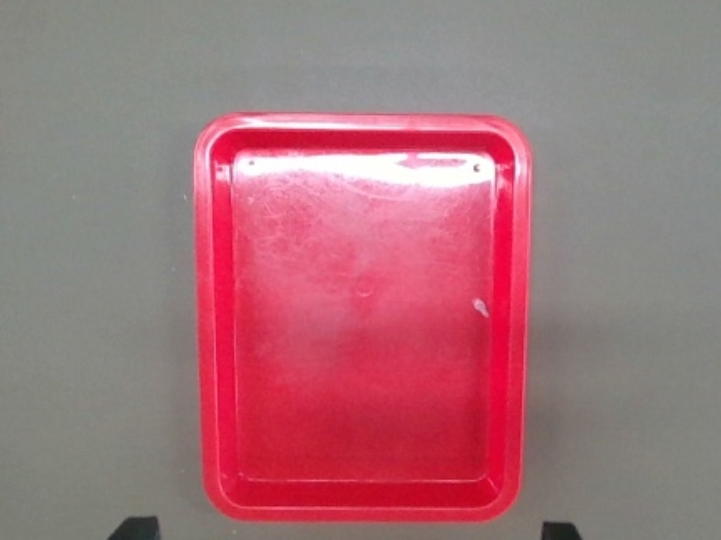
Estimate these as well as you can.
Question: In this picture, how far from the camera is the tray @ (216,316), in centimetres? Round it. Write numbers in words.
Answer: Fifty-three centimetres

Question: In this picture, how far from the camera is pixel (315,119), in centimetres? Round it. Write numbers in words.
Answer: Fifty-two centimetres

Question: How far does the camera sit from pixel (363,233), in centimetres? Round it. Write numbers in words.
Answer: Fifty-four centimetres

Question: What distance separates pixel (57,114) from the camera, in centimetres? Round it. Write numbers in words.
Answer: Fifty-five centimetres

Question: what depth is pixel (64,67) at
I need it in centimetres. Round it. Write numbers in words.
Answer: Fifty-five centimetres

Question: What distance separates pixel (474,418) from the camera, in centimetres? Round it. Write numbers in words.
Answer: Fifty-five centimetres

